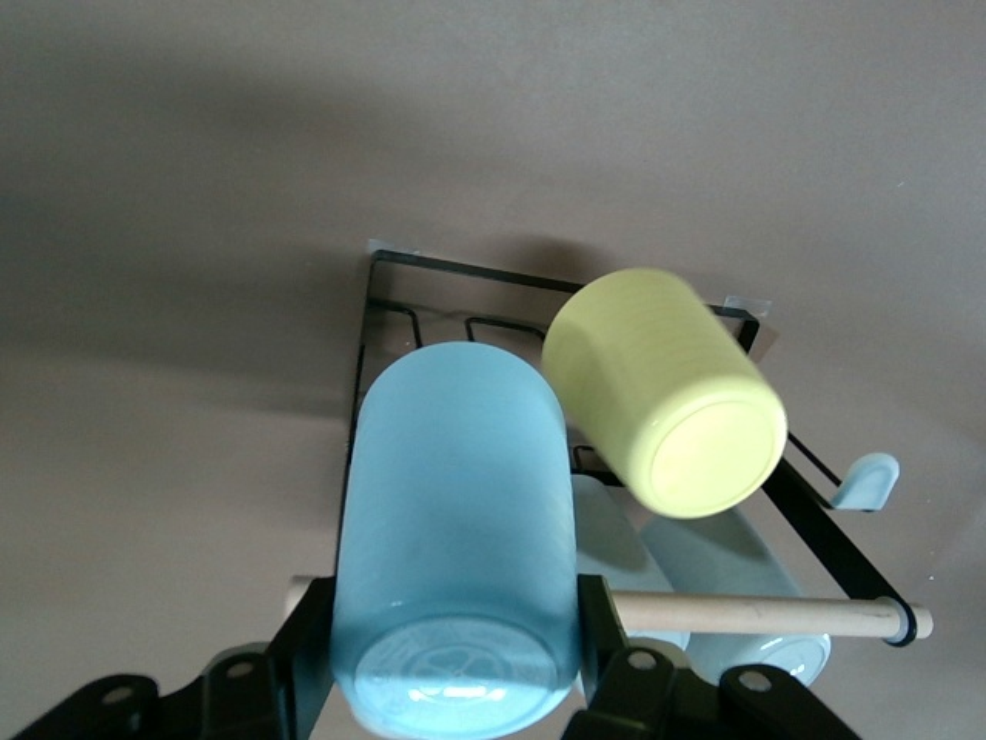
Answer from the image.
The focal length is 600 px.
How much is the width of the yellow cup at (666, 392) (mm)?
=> 63 millimeters
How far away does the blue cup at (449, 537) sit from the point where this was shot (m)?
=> 0.127 meters
